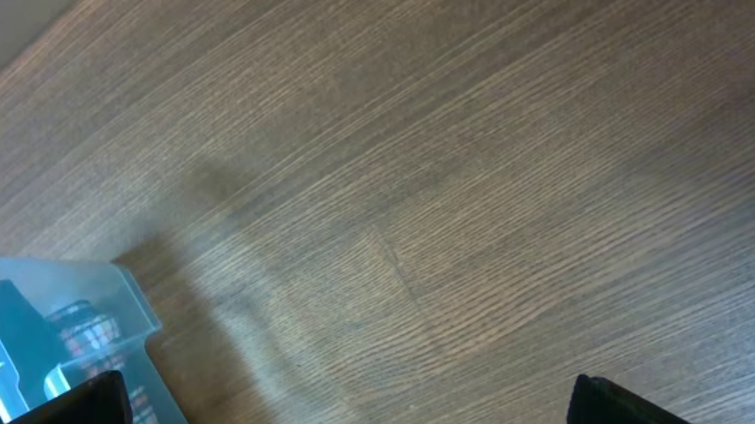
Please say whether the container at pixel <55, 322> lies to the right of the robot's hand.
No.
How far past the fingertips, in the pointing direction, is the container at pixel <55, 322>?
16.6 centimeters.
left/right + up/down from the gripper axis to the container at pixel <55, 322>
19.6 centimeters to the left / 10.5 centimeters down.
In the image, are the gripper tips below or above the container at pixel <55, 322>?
Below.
